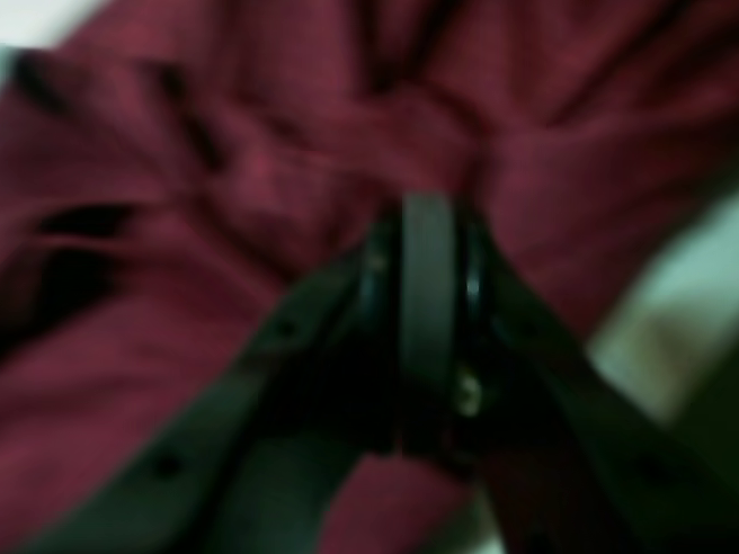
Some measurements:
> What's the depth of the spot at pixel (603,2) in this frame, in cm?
About 16.5 centimeters.
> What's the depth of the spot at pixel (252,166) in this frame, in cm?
About 16.7 centimeters.
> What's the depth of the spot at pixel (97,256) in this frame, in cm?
About 17.7 centimeters.
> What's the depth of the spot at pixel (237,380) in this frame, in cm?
About 7.8 centimeters.
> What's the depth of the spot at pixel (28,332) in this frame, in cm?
About 17.8 centimeters.
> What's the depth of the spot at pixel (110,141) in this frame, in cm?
About 17.9 centimeters.
